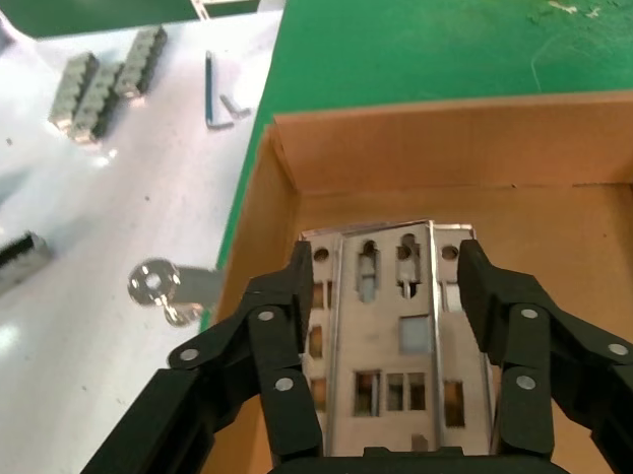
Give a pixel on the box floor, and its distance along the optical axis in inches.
x=544, y=232, 8.2 in
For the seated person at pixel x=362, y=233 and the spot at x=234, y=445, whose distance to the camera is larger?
Not in the image
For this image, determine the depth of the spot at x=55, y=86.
Approximately 22.7 in
